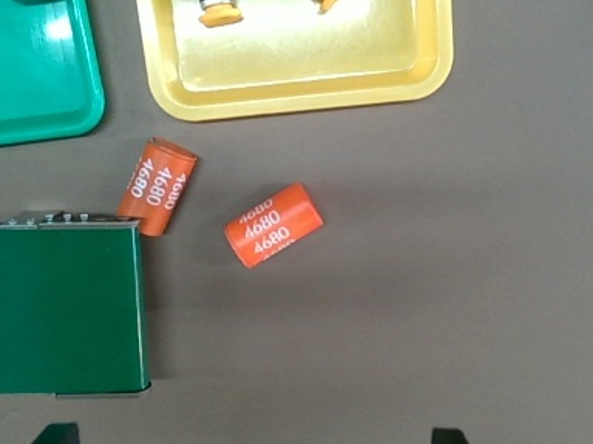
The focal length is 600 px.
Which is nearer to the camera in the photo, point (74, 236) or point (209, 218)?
point (74, 236)

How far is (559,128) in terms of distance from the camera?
559 millimetres

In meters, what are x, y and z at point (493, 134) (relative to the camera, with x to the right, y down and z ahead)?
(0.184, -0.082, 0.558)

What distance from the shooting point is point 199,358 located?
597mm

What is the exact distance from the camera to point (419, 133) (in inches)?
21.87

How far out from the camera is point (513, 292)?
0.593 meters

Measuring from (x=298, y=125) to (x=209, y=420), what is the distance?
12.31 inches

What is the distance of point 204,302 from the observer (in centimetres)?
58.5

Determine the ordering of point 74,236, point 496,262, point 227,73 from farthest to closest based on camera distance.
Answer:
point 496,262, point 227,73, point 74,236

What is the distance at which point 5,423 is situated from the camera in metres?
0.605

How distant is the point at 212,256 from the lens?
576 mm

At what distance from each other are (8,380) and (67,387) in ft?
0.167

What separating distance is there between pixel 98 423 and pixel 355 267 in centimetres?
30.8

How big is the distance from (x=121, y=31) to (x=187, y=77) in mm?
69

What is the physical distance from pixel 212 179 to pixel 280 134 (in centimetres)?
7.6

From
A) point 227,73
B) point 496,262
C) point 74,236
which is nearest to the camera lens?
point 74,236

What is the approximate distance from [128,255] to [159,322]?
0.351ft

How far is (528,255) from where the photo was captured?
58.5 centimetres

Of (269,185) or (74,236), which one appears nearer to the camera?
(74,236)

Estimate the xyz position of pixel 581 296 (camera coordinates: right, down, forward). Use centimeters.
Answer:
(28.7, 7.6, 59.7)

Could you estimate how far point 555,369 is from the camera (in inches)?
24.17

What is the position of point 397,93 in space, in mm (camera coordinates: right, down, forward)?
(89, -113, 525)

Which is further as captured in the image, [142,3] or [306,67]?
[306,67]
